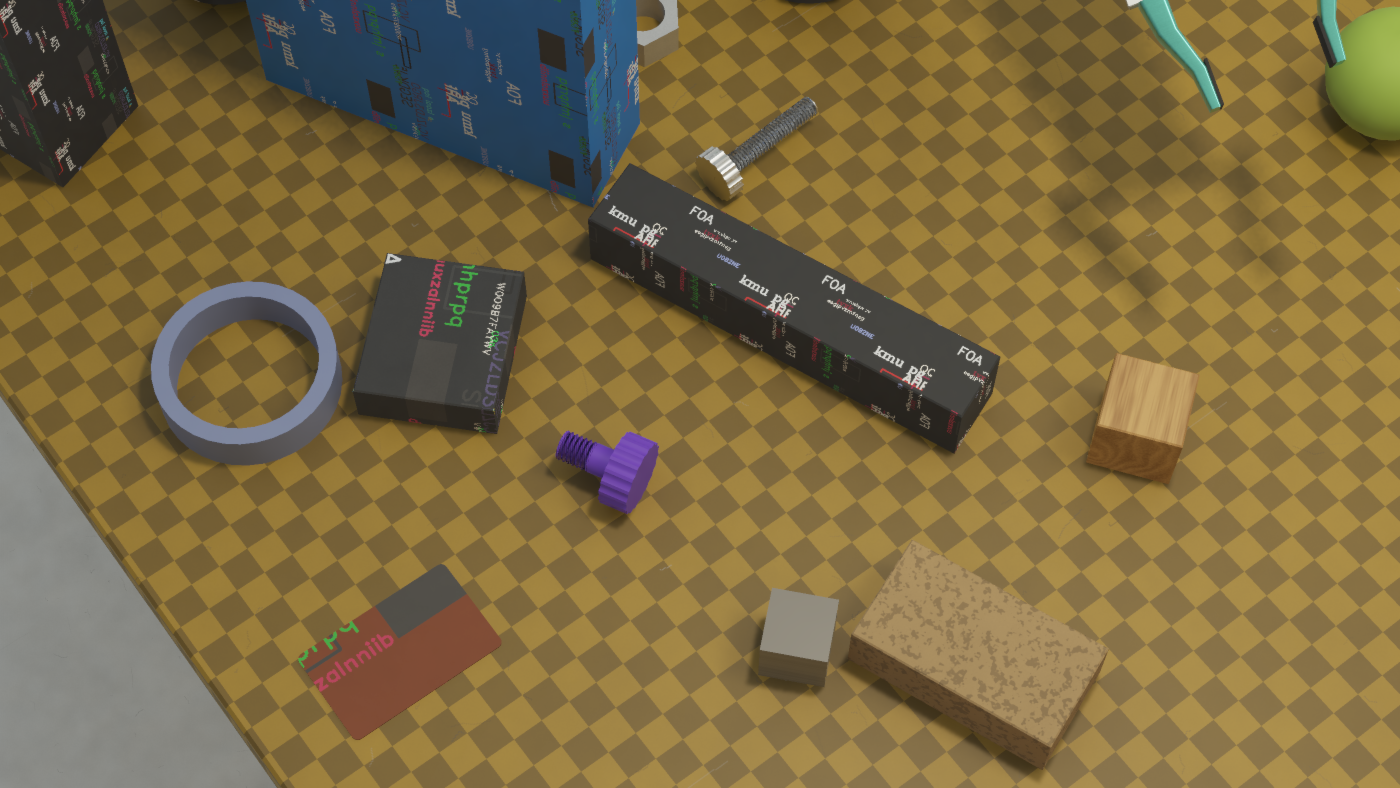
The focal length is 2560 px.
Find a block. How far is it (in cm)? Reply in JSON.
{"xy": [1143, 418], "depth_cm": 126.0}
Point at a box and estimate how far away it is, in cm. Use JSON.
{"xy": [793, 307], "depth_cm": 129.0}
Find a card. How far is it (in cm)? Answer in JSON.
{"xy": [399, 651], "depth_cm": 124.7}
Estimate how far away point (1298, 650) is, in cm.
124.9
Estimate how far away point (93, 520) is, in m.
1.281
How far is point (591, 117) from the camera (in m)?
1.296
